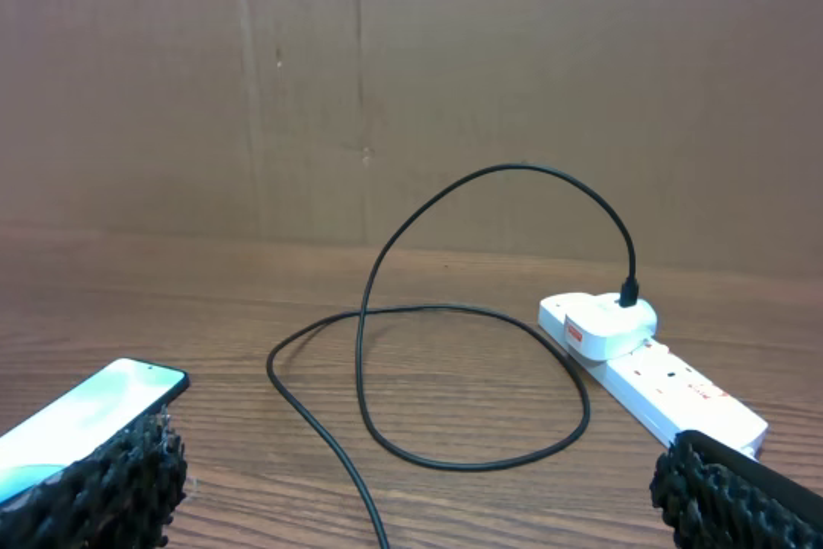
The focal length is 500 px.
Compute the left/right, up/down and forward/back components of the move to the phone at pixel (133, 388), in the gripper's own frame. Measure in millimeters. You'd move 230 mm left, 166 mm down and 232 mm forward.
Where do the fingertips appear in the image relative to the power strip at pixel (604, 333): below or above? In the image, the fingertips are below the power strip at pixel (604, 333).
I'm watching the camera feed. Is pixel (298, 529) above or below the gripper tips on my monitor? In the picture, pixel (298, 529) is below the gripper tips.
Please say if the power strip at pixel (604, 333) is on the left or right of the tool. Right, as far as I can tell.
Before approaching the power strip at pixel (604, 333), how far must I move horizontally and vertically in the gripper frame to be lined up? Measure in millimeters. Shift 130 mm right and 127 mm down.
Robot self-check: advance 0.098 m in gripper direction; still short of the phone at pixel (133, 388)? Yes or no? yes
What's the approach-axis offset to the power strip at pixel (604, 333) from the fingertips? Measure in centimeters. 25.2 cm ahead.
